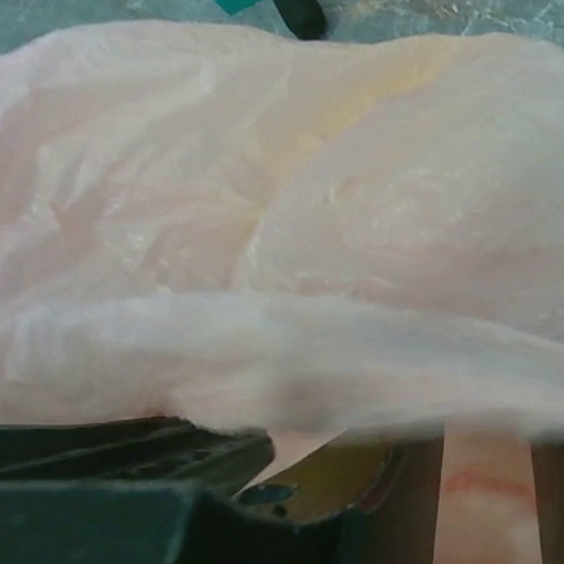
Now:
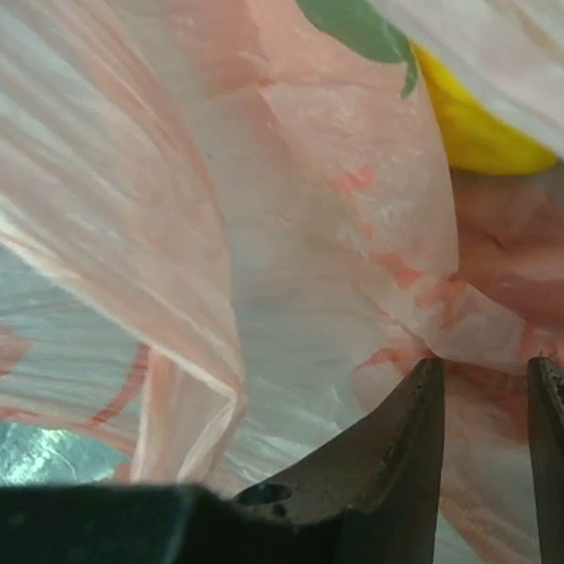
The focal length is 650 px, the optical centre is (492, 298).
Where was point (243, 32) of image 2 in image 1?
hidden
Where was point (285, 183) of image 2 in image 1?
hidden
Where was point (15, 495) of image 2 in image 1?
on the gripper
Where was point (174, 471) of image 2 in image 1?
out of view
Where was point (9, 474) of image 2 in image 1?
out of view
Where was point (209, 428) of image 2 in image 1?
out of view
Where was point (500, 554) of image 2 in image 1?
out of view
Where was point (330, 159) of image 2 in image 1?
hidden
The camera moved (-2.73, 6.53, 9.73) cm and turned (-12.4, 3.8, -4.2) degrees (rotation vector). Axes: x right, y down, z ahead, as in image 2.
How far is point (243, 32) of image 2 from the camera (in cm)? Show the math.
Same point in image 1: hidden, so can't triangulate
Estimated depth ~ 15.3 cm
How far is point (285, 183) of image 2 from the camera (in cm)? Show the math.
Same point in image 1: hidden, so can't triangulate
Estimated depth ~ 15.3 cm
